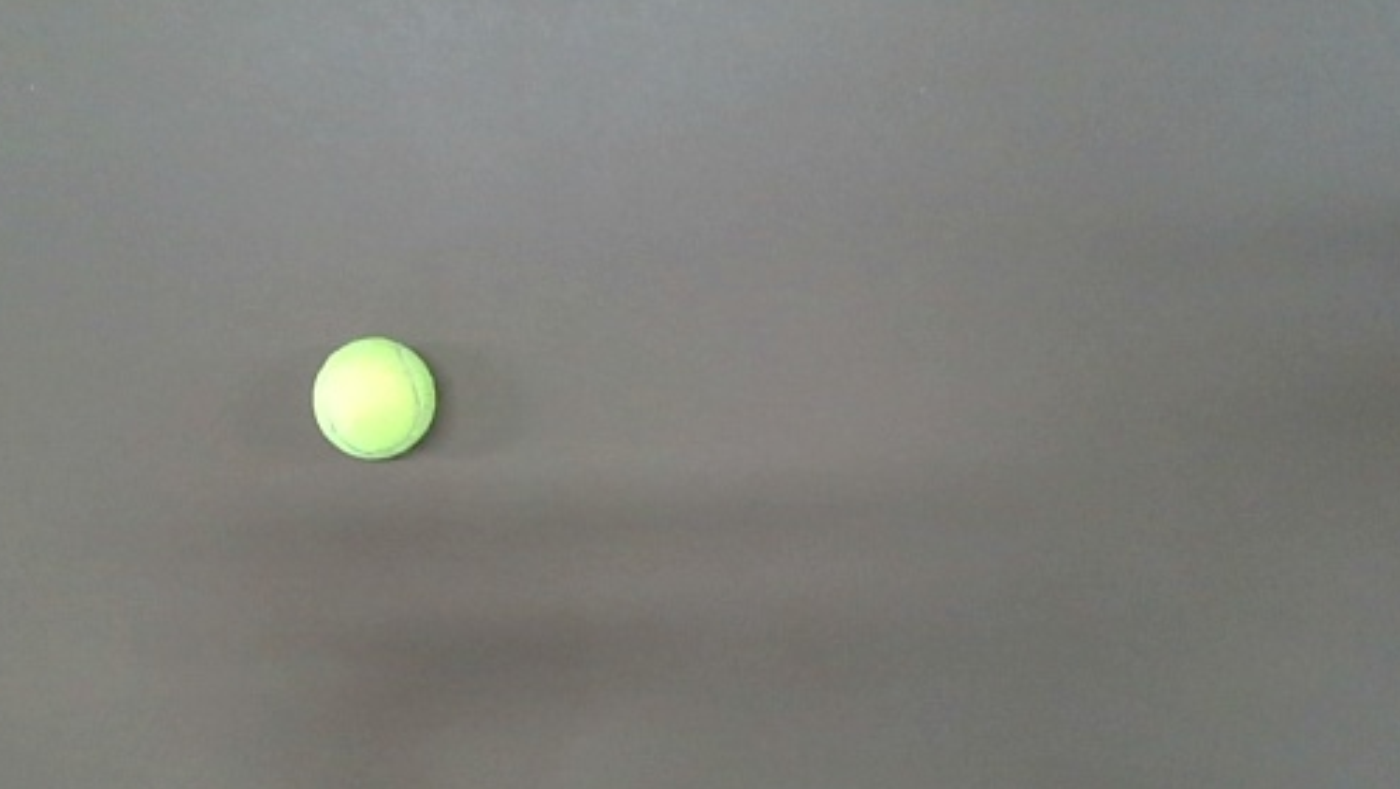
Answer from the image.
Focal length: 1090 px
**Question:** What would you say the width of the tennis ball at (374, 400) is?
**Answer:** 6.8 centimeters

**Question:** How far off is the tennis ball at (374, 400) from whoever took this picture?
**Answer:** 58.3 centimeters

